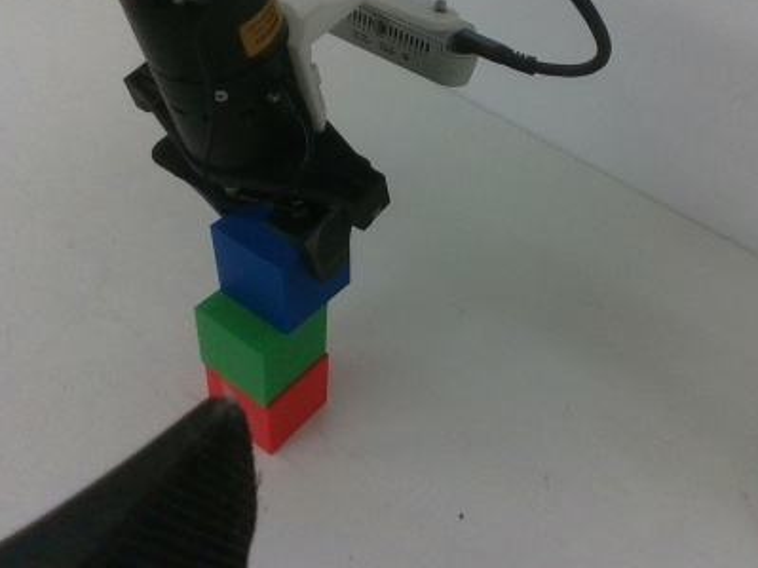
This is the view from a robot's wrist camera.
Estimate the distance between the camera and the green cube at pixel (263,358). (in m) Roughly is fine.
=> Approximately 0.45 metres
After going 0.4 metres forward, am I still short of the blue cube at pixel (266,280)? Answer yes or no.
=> No
